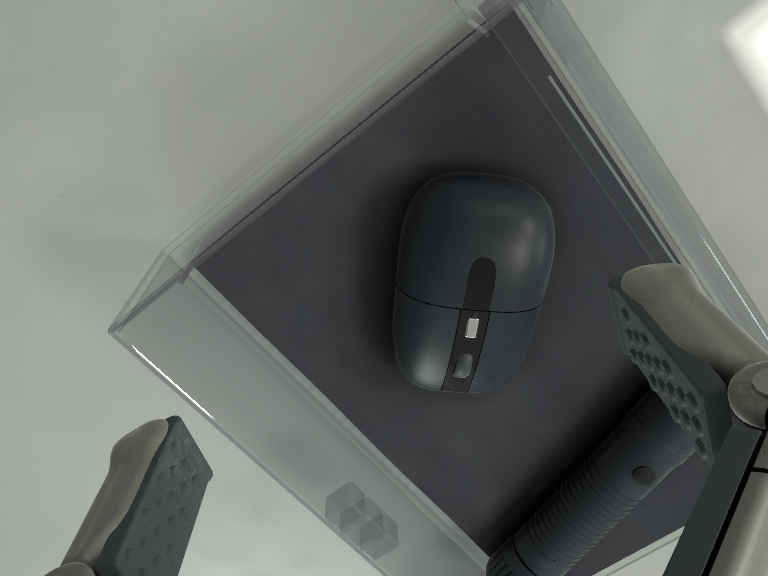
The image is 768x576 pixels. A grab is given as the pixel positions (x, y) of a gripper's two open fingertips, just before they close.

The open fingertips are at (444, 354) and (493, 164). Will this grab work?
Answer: No

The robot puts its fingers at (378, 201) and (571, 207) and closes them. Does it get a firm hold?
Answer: Yes

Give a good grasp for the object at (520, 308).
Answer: [[369, 277], [561, 283]]

